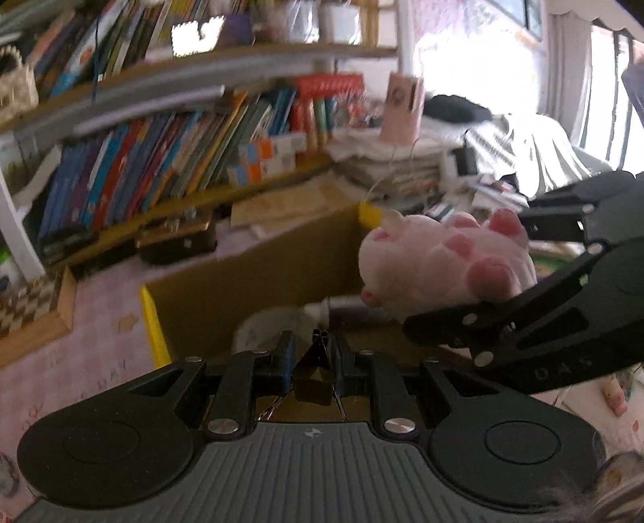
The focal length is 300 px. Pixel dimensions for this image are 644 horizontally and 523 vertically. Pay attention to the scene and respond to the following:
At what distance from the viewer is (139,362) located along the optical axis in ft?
0.990

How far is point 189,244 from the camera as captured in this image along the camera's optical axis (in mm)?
448

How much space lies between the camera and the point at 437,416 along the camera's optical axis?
72 mm

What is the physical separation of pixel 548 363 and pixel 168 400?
10.9 centimetres

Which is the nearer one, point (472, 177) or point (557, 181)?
point (472, 177)

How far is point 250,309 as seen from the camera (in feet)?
0.977

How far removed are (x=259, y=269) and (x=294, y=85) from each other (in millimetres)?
575

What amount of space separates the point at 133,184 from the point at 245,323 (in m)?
0.428

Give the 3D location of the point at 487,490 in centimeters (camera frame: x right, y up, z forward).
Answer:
(3.2, -4.0, 3.6)

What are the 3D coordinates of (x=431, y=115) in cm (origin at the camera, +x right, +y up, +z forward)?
(51.7, 65.3, 110.3)

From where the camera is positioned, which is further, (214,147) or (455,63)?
(455,63)

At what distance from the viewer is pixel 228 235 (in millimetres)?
517

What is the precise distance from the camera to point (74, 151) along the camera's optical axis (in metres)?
0.408

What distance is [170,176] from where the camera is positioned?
1.826 ft

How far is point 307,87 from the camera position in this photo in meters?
0.644

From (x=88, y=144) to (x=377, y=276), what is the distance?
57.8cm

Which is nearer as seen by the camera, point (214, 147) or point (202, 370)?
point (202, 370)

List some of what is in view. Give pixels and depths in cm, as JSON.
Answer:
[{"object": "black binder clip", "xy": [319, 342], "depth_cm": 13.1}]
